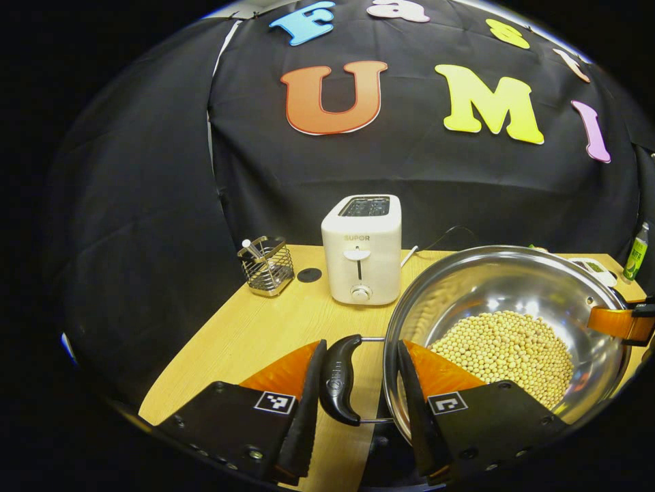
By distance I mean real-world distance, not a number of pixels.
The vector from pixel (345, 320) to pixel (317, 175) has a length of four hundred fifty-eight millimetres.
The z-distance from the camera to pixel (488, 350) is one hundred forty-two millimetres.
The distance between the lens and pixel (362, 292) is three hundred twelve millimetres.
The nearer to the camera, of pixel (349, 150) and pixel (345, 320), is pixel (345, 320).
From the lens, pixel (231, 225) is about six hundred sixty-six millimetres away.
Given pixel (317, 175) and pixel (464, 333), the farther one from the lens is pixel (317, 175).
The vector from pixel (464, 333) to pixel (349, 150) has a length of five hundred fifty-seven millimetres.
